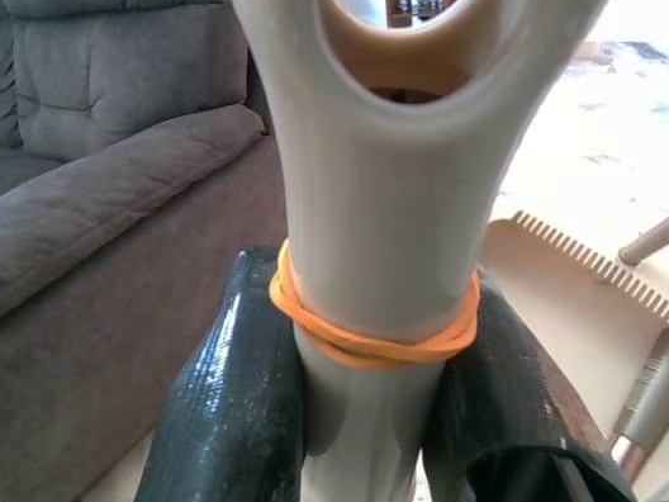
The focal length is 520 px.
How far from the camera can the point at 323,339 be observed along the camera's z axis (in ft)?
0.199

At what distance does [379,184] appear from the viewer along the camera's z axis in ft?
0.216

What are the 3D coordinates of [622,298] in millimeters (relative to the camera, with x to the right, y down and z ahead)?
(224, 37, 407)

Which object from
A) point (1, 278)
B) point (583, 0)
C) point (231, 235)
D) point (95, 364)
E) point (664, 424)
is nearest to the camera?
point (583, 0)

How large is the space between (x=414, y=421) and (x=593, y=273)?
1.221 feet

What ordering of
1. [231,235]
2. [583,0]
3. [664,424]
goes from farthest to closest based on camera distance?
[231,235]
[664,424]
[583,0]

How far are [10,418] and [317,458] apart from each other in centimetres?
73.7

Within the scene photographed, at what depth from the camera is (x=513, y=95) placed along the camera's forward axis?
0.209 ft

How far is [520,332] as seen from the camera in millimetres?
75

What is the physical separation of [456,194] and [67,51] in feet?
3.748

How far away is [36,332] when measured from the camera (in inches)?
25.94

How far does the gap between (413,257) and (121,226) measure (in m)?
0.741

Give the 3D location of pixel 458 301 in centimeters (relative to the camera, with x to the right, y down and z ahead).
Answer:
(1.5, 0.6, 6.5)

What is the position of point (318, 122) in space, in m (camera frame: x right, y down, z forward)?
(-0.002, -0.016, 0.063)

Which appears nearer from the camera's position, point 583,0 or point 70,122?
point 583,0

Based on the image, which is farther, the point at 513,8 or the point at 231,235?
the point at 231,235

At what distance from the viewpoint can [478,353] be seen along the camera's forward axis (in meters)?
0.070

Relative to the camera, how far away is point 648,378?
40.1cm

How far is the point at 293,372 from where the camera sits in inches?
2.52

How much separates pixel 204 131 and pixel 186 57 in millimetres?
128

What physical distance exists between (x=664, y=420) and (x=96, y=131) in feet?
3.266

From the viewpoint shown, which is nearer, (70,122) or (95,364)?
(95,364)

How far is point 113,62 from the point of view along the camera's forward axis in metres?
0.912
